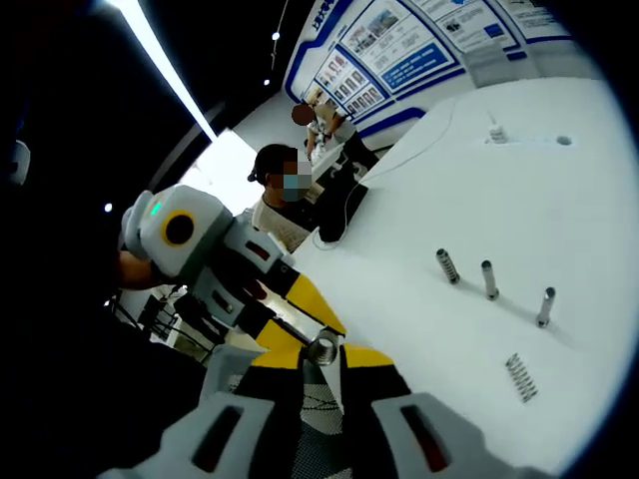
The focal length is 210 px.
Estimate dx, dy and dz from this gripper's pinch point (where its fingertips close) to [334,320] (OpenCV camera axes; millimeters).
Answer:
(3, -15, 3)

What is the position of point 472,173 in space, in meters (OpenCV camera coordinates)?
(0.298, -0.148, 0.323)

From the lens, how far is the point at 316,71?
2608 mm

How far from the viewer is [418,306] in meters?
0.25

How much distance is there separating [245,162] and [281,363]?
15.506ft

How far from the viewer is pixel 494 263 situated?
197mm

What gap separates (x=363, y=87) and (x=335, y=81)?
0.56m

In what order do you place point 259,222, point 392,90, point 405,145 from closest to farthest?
point 405,145 < point 259,222 < point 392,90

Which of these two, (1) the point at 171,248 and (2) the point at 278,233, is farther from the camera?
(2) the point at 278,233

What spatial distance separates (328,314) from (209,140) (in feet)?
16.34

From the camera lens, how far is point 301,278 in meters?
0.14

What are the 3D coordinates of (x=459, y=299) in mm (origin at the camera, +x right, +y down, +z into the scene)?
(165, 64, 210)

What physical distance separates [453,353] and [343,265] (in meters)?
0.31

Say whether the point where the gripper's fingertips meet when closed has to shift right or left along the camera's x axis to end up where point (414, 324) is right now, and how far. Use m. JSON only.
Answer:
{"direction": "right", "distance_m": 0.112}

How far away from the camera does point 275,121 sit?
4.01 m

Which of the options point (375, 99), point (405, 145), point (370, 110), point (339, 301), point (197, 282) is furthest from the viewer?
point (370, 110)

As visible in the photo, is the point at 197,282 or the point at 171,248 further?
the point at 197,282

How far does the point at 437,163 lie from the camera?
1.458ft

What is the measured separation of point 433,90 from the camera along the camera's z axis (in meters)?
1.61

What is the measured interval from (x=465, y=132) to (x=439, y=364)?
1.940ft

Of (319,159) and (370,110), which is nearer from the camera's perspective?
(319,159)

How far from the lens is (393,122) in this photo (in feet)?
8.57

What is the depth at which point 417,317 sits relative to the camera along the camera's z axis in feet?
0.79

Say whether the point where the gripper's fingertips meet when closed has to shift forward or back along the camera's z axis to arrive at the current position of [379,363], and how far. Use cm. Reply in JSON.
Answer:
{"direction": "back", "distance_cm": 4.7}

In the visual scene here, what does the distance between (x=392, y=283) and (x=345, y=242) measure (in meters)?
0.22

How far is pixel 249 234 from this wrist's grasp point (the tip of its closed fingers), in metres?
0.10

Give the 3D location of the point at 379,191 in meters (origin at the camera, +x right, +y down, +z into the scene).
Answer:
(0.164, -0.164, 0.582)
